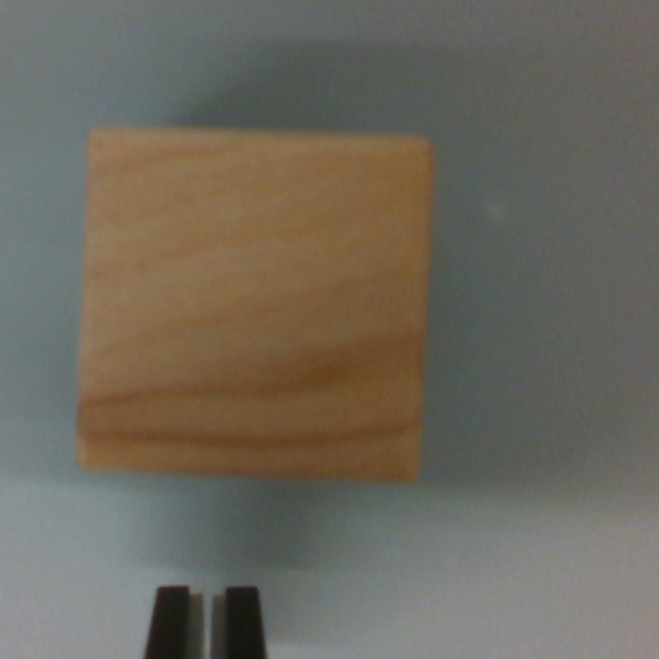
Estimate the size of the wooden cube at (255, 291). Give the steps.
True size ≈ 4.3 cm
Opposite edges: (247, 474), (262, 132)
Size in pixels = √((262 - 247)² + (474 - 132)²) = 342 px
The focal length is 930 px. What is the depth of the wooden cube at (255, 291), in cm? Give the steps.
Depth = focal length × true size / size in pixels = 930 × 4.3 / 342 = 11.7 cm
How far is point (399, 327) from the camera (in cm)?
11.7
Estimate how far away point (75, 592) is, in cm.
16.3
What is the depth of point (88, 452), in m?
0.119
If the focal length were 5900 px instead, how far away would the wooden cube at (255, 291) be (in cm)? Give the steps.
Depth = focal length × true size / size in pixels = 5900 × 4.3 / 342 = 74.2 cm
